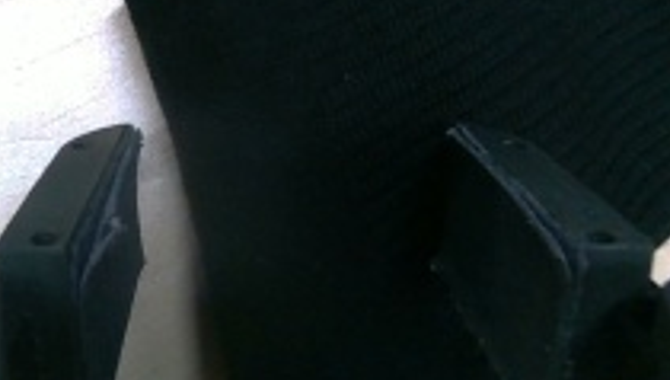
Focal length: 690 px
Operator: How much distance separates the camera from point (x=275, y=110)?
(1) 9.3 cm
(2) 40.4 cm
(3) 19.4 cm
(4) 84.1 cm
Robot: (1) 9.3 cm
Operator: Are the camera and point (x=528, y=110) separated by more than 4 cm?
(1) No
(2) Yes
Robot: (2) Yes
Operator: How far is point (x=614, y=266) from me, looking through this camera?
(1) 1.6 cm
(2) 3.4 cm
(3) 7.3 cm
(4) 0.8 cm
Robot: (3) 7.3 cm
